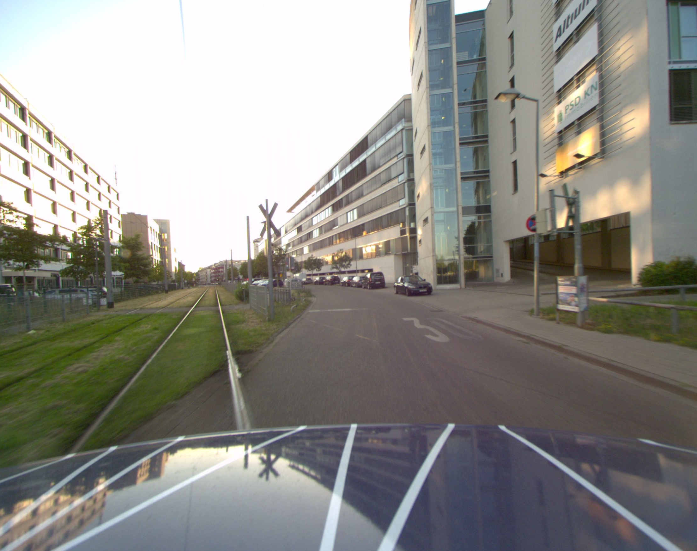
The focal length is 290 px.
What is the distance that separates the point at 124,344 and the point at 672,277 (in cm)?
1814

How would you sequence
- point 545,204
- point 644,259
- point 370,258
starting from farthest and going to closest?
point 370,258 → point 545,204 → point 644,259

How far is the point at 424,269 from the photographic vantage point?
27.2m

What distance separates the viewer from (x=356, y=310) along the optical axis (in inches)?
561

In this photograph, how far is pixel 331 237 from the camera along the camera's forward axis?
6115cm

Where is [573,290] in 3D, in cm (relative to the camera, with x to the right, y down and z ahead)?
(550, 38, 686)

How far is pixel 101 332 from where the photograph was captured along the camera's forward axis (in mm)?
10329

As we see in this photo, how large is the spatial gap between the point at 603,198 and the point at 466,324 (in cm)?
1123

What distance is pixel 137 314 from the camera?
16.3 meters

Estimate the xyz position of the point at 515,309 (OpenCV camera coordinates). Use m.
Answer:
(6.64, 1.36, 11.21)

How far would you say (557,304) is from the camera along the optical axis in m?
7.30

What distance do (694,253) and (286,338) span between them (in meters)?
16.9

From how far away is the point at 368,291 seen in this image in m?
29.0

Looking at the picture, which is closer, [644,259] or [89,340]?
[89,340]

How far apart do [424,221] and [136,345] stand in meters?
23.5

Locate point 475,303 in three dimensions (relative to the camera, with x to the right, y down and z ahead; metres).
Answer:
(6.36, 1.42, 14.19)

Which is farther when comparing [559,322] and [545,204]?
[545,204]

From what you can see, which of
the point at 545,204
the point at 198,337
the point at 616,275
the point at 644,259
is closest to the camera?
the point at 198,337

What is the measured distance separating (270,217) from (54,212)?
159 feet

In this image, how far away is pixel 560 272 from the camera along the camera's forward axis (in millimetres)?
25071

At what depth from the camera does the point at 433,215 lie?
77.7 feet

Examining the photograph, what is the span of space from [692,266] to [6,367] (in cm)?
1989

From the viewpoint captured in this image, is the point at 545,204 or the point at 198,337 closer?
the point at 198,337
